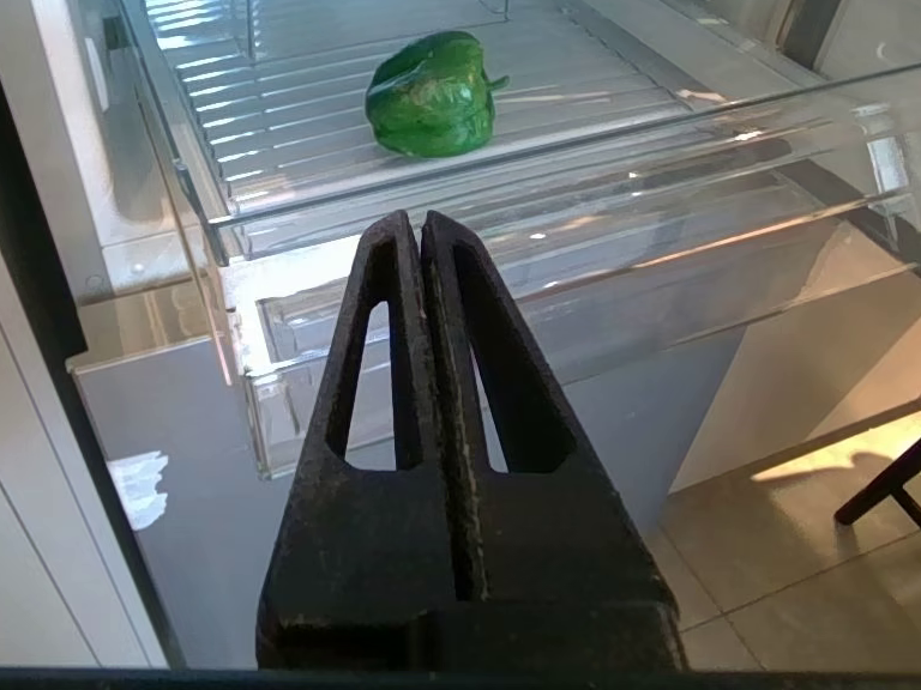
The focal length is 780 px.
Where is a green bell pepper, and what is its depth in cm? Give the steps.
Pixel: (432, 94)
Endpoints: (371, 127), (488, 76)
Apparent size = √((488 - 371)² + (127 - 76)²) = 128 px
True size ≈ 8.3 cm
Distance = focal length · true size / apparent size = 780 · 8.3 / 128 = 50.6 cm
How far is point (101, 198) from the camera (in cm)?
50.4
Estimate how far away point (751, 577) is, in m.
1.184
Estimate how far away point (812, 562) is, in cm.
120.4
